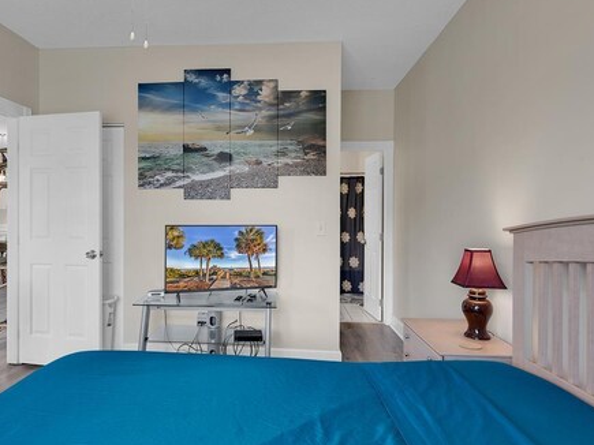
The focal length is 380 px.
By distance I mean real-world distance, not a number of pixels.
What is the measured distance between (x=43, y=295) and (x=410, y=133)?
3.59m

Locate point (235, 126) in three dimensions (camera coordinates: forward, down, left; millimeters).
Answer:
(3208, -805, 534)

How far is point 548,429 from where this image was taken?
3.22 feet

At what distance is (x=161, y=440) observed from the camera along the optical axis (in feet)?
2.69

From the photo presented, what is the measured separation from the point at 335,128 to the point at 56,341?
2867 mm

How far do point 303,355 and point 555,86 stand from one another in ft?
7.94

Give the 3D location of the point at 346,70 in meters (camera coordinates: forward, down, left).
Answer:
(3.86, -1.47, -0.45)

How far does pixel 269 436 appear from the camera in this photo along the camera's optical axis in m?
0.87

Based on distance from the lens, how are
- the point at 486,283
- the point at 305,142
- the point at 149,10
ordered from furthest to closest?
the point at 305,142, the point at 149,10, the point at 486,283

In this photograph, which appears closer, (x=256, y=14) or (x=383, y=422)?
(x=383, y=422)

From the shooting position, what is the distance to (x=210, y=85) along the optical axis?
3.21 metres

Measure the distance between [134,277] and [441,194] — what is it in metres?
2.60

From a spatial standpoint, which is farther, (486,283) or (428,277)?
(428,277)

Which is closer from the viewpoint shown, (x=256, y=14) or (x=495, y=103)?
(x=495, y=103)

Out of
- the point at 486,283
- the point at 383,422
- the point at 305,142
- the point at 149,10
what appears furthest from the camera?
the point at 305,142

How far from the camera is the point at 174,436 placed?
839 mm

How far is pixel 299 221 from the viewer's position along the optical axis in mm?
3240

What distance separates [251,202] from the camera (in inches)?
126

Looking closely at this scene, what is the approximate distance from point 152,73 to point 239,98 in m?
0.80

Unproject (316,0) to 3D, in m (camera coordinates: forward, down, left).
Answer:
(2.71, -1.51, -0.11)

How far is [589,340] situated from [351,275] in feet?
15.9

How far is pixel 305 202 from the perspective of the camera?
324 centimetres

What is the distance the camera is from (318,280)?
3.23m
